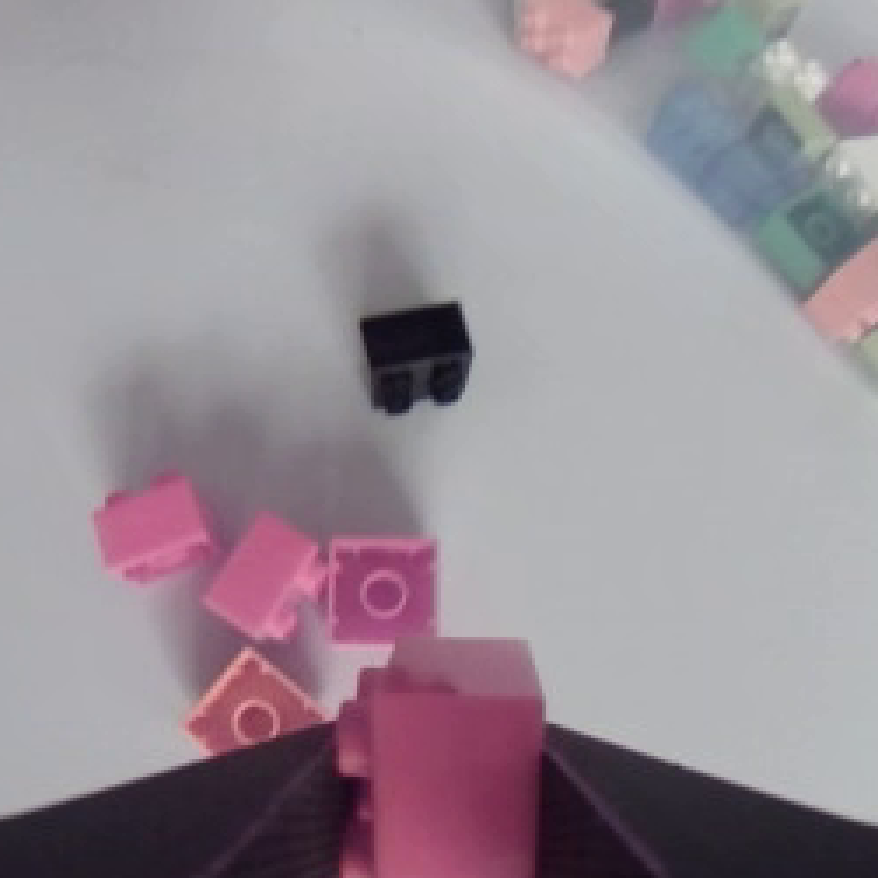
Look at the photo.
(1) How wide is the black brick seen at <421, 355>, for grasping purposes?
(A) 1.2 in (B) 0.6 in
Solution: (A)
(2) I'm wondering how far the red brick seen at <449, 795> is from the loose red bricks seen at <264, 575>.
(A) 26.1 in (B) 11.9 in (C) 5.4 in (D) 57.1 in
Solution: (C)
